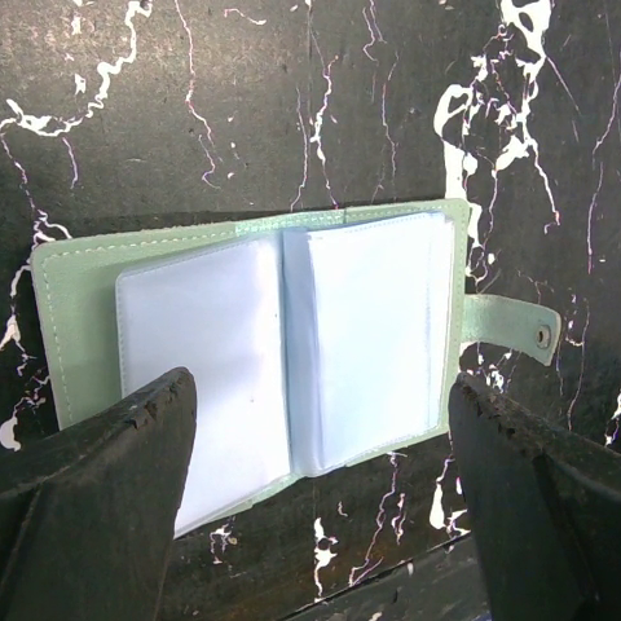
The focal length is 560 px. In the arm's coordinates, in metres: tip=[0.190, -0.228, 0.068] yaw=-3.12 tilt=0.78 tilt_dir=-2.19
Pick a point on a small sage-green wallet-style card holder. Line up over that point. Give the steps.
Small sage-green wallet-style card holder: at (309, 309)
Spot straight below the gripper: (255, 338)
Offset right in the picture: about 0.021 m
Offset up in the picture: about 0.007 m
Picture right, in the arm's axes = (cos(yaw), sin(yaw)) = (cos(-3.12), sin(-3.12)) = (-1.000, -0.022)
Picture up, in the arm's axes = (-sin(yaw), cos(yaw)) = (0.022, -1.000)
Move = offset right * picture right + offset up * picture up = 0.021 * (-1.000, -0.022) + 0.007 * (0.022, -1.000) = (-0.021, -0.007) m
New position = tip + move = (0.190, -0.228) + (-0.021, -0.007) = (0.169, -0.235) m
Distance to move = sqrt((-0.021)^2 + (-0.007)^2) = 0.022 m
Lined up before moving (within 0.02 m)? 0.022 >= 0.02, so no
